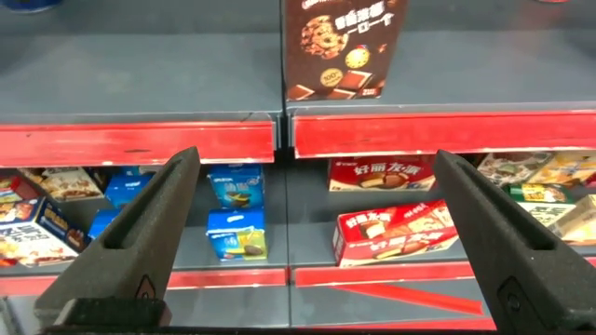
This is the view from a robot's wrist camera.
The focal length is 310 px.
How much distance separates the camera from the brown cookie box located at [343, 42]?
Relative to the camera, the brown cookie box located at [343, 42] sits at a depth of 23.3 centimeters.
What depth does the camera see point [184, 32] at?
Relative to the camera, point [184, 32] sits at a depth of 35.9 centimeters.
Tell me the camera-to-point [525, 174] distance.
In this image, the depth of point [525, 174] is roughly 58.5 centimeters.
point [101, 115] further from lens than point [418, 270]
No.
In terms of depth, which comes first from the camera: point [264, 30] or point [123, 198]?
Of point [264, 30] and point [123, 198], the camera is closer to point [264, 30].
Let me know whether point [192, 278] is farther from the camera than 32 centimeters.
Yes.
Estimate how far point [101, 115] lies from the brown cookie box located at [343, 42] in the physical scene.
Measured in 3D, the distance from the brown cookie box located at [343, 42] to point [101, 115] is 22.0 centimeters.
